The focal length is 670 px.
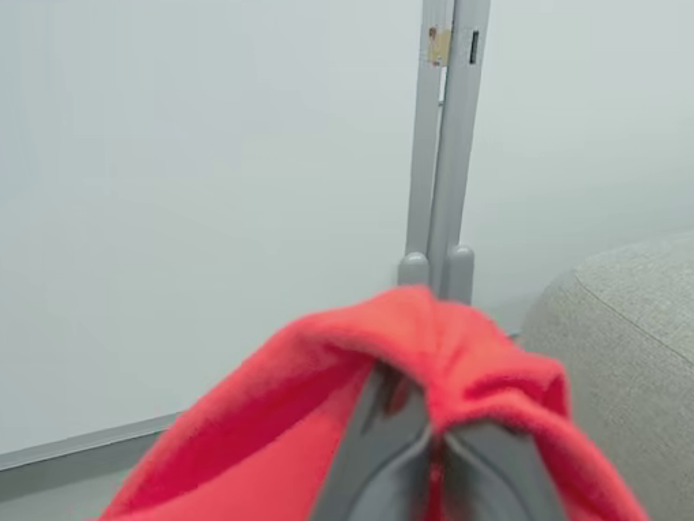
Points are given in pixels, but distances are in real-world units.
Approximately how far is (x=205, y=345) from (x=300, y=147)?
242 mm

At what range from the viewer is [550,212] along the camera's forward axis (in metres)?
0.876

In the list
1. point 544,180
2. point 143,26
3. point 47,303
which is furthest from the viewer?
point 544,180

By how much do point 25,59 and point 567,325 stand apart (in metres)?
0.503

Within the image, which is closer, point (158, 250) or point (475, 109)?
point (158, 250)

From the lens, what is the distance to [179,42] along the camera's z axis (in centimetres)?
61.6

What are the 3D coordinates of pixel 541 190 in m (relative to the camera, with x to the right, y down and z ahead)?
(0.255, -0.093, 0.853)

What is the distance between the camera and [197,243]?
0.699 m

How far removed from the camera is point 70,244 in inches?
25.59

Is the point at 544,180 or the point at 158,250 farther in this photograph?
the point at 544,180

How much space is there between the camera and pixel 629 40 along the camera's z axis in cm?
81.1

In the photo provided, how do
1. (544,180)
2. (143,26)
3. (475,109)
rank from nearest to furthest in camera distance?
1. (143,26)
2. (475,109)
3. (544,180)

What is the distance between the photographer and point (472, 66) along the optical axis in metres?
0.742

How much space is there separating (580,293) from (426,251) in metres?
0.275

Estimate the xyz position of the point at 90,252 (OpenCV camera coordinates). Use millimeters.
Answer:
(-241, -7, 659)

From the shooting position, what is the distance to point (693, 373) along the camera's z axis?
1.496 ft

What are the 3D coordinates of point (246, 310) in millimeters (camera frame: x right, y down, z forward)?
(-110, 55, 755)

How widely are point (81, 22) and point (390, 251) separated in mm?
396

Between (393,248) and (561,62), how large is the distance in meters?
0.299

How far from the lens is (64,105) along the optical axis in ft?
1.969

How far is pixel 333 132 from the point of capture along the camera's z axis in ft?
2.331

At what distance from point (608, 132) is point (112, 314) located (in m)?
0.644

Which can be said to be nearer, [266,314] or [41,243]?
[41,243]
